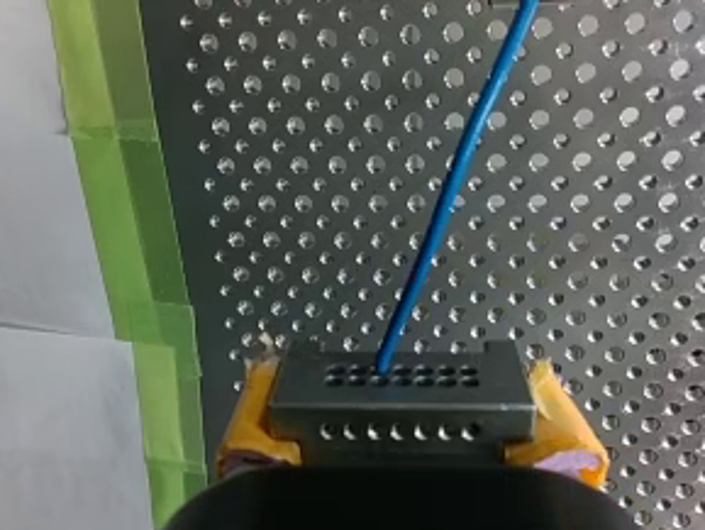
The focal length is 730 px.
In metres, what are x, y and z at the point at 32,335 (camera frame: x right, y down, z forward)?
(-0.194, 0.043, 0.459)

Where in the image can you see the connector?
(403,394)

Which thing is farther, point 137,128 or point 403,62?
point 137,128

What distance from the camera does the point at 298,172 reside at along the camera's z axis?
14.95 inches

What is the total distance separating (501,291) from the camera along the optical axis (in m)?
0.375

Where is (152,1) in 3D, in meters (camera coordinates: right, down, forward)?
(-0.097, -0.128, 0.368)

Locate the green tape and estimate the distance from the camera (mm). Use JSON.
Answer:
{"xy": [118, 216], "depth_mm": 414}

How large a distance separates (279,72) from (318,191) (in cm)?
6.1

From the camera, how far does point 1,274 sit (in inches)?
17.68

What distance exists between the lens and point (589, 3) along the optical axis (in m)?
0.321

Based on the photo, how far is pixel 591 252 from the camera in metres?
0.357

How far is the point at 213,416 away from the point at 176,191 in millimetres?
138

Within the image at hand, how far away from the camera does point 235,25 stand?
14.24 inches

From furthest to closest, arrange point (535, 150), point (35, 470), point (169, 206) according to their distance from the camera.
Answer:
point (35, 470)
point (169, 206)
point (535, 150)

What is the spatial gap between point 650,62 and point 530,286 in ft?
0.391

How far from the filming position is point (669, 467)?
0.387 metres

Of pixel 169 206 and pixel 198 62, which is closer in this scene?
pixel 198 62

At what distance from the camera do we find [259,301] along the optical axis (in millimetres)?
411

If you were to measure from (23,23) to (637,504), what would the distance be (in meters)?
0.414
